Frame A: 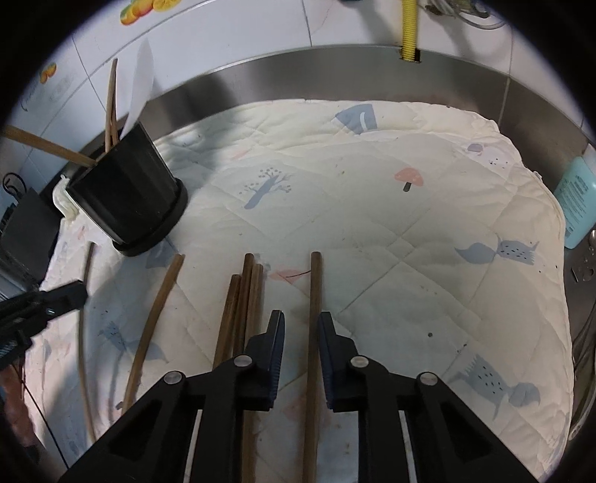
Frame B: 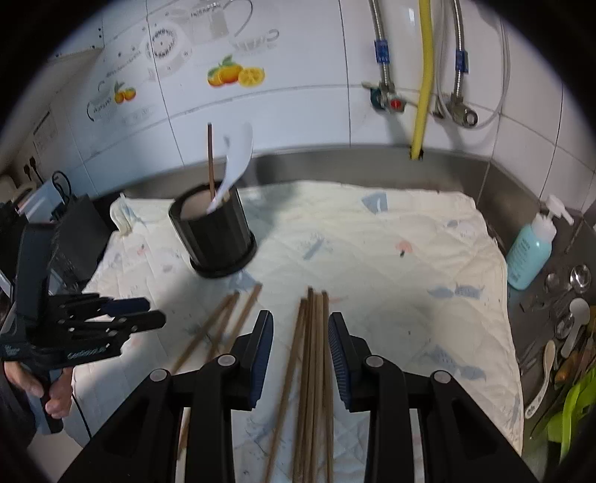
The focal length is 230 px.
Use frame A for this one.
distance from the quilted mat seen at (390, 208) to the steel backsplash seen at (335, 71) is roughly 188 millimeters
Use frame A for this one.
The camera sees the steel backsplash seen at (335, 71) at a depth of 204 millimeters.
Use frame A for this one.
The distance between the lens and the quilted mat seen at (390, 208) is 175 millimeters.
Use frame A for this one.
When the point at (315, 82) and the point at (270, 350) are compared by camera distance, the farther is the point at (315, 82).
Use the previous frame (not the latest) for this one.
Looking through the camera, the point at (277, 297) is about 152 millimeters away.
